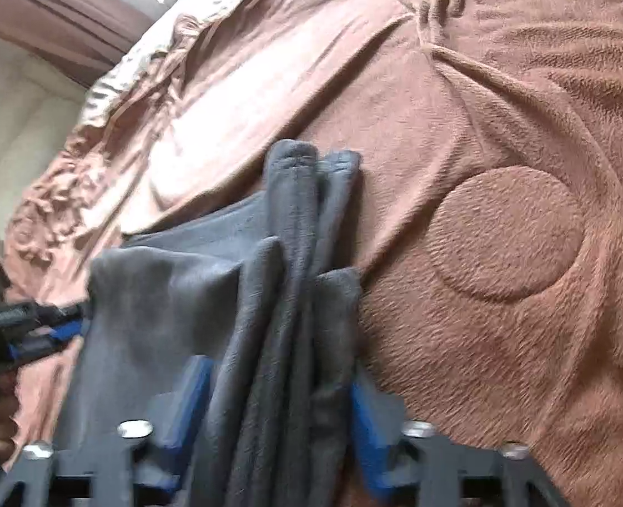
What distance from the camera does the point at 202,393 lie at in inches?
3.59

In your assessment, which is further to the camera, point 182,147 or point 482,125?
point 182,147

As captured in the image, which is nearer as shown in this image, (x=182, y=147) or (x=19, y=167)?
(x=182, y=147)

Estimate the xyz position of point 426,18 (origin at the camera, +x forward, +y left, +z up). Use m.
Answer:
(0.175, -0.073, 0.144)

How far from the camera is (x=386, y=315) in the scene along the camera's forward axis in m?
0.107

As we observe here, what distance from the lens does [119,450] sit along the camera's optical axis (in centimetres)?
5.9

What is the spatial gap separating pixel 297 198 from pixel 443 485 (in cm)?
10.5

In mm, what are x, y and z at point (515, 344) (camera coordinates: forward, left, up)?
(78, -52, -22)

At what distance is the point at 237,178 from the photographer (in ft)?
0.712

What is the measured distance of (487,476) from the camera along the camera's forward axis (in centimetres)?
5.6

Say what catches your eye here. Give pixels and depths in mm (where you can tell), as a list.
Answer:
- grey garment [169, 303]
- brown bed cover [558, 125]: 92 mm

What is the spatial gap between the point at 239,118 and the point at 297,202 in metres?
0.183

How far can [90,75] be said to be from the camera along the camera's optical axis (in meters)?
1.356

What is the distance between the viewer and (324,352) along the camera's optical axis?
10.1 centimetres

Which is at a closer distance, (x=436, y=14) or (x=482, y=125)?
(x=482, y=125)

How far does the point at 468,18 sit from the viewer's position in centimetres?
14.8

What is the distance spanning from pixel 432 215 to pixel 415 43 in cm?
11.8

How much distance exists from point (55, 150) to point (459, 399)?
171.9 cm
